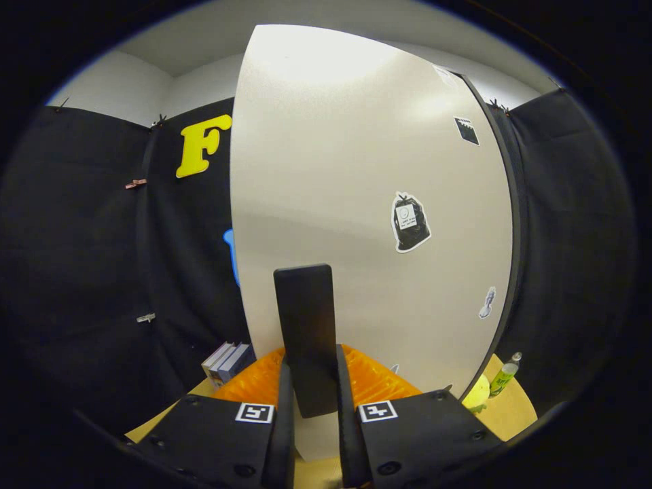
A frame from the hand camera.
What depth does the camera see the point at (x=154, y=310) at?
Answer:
0.676m.
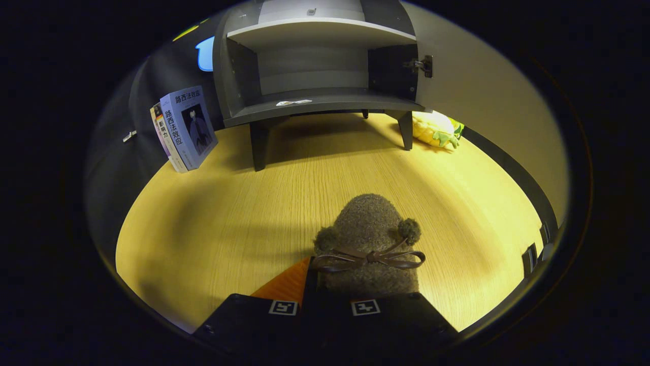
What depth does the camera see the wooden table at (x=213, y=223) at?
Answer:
0.203m.
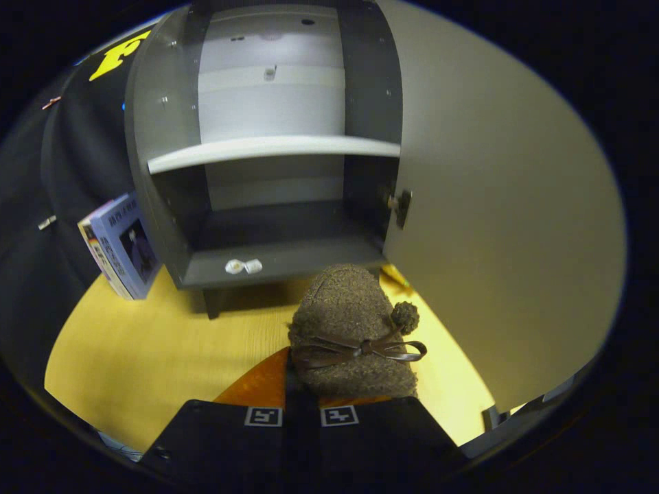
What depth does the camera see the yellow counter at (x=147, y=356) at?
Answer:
0.253m.
